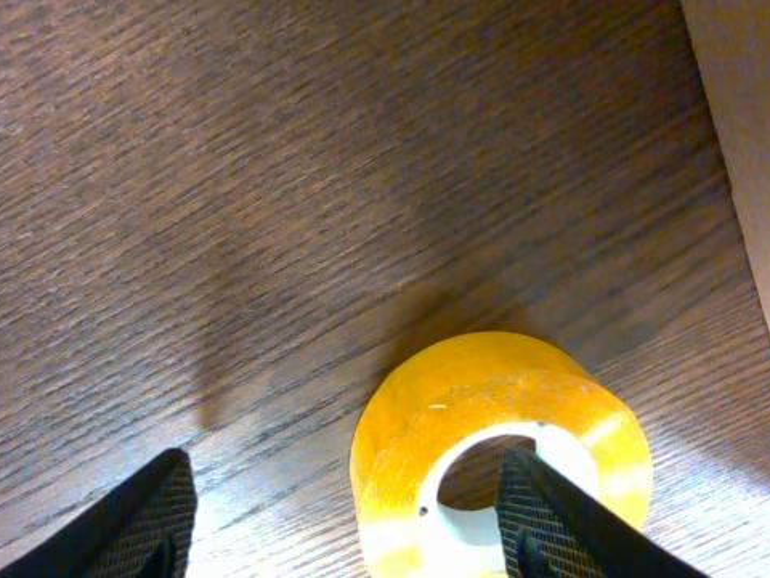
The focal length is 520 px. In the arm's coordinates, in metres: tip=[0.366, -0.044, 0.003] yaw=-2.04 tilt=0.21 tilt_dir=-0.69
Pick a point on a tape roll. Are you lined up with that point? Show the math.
Tape roll: at (488, 386)
Going straight down, the gripper lands at: (346, 470)
Gap right in the picture ~ 0.023 m
Gap up in the picture ~ 0.018 m
Picture right, in the arm's axes = (cos(yaw), sin(yaw)) = (cos(-2.04), sin(-2.04)) = (-0.452, -0.892)
Picture up, in the arm's axes = (-sin(yaw), cos(yaw)) = (0.892, -0.452)
Move = gap right * picture right + gap up * picture up = 0.023 * (-0.452, -0.892) + 0.018 * (0.892, -0.452) = (0.006, -0.029) m
New position = tip + move = (0.366, -0.044) + (0.006, -0.029) = (0.372, -0.073) m
Length of the move = sqrt(0.006**2 + (-0.029)**2) = 0.030 m
Lined up (within 0.02 m)? 0.030 >= 0.02, so no
